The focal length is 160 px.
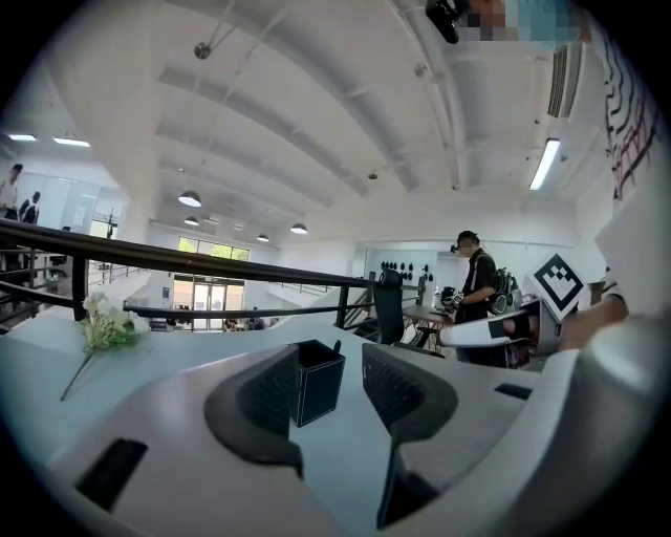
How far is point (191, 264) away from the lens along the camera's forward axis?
0.477m

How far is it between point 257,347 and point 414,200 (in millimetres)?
4890

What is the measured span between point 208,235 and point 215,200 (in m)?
1.417

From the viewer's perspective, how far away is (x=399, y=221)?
4301mm

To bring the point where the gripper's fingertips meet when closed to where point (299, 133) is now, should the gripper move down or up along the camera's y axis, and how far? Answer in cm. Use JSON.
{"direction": "up", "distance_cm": 301.8}

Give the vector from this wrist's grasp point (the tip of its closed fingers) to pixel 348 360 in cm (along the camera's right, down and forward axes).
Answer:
(3.7, 25.8, 38.3)

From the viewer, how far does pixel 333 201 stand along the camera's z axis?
5.932 metres

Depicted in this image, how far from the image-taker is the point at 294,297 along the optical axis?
269.38 inches

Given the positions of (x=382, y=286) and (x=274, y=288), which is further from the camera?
(x=274, y=288)

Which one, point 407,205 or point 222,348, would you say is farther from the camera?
point 407,205

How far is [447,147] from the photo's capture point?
215.8 centimetres

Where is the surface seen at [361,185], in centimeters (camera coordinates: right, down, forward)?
(81.9, -263.8, 463.1)

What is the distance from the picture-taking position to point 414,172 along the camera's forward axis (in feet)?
11.109

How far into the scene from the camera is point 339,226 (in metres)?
5.720

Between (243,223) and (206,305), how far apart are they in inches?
156.92

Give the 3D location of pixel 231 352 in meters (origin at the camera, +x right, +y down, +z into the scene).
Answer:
(-0.313, 0.254, 0.394)

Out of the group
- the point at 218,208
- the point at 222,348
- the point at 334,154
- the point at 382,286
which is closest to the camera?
the point at 222,348

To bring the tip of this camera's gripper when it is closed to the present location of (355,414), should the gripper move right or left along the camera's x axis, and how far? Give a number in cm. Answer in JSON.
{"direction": "right", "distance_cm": 3.3}

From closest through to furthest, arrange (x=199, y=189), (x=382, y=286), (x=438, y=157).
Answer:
(x=382, y=286) → (x=438, y=157) → (x=199, y=189)

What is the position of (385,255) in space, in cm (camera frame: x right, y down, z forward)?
(203.0, -53.6, 624.9)

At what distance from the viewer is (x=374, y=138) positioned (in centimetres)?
252.4

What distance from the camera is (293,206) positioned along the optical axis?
6.010 m

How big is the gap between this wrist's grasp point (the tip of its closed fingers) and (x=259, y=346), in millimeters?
508

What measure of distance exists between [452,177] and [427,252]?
290.7 cm

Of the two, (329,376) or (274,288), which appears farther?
(274,288)

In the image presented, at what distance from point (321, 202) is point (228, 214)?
381.1 centimetres

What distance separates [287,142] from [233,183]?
9.001 ft
